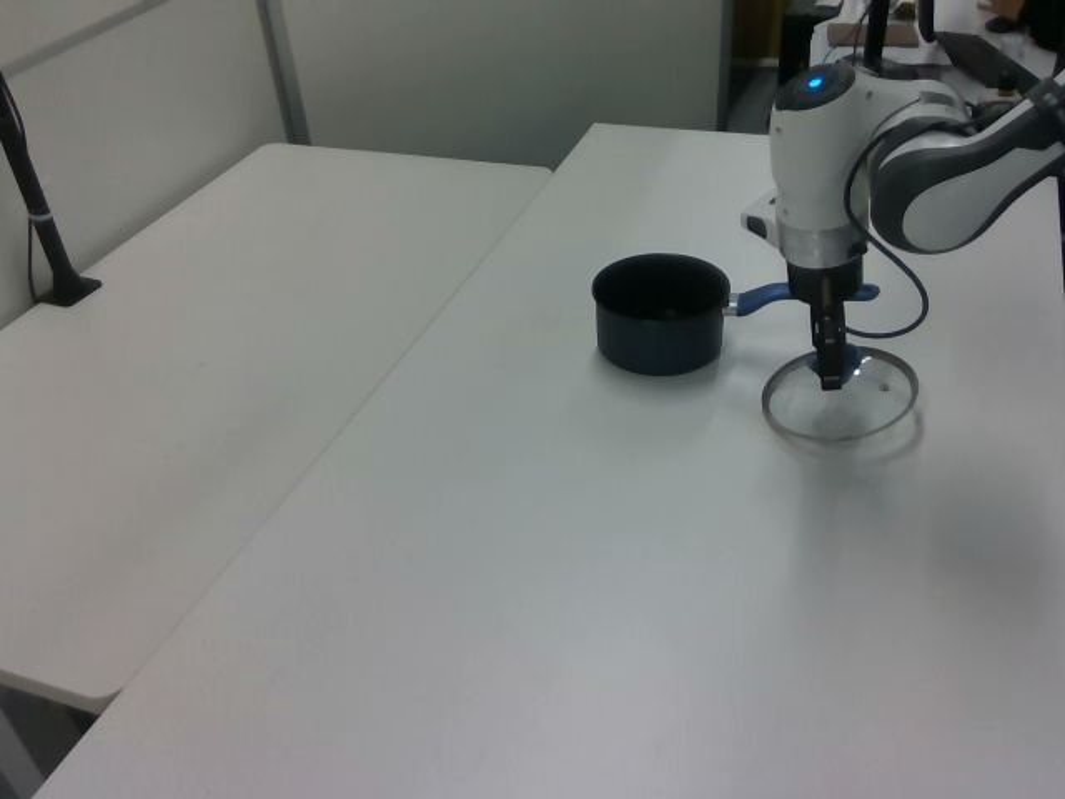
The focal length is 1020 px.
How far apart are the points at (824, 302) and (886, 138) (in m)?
0.19
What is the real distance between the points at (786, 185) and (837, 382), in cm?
25.7
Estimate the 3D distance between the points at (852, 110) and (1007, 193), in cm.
14.9
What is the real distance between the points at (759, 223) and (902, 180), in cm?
20.9
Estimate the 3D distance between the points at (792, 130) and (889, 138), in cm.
8.2
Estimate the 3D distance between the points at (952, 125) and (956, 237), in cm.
9.8
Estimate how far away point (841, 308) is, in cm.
106.2
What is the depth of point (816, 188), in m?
0.93
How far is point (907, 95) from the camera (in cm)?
89.6
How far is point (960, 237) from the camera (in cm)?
85.4
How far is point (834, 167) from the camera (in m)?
0.91
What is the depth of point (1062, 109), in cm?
79.0
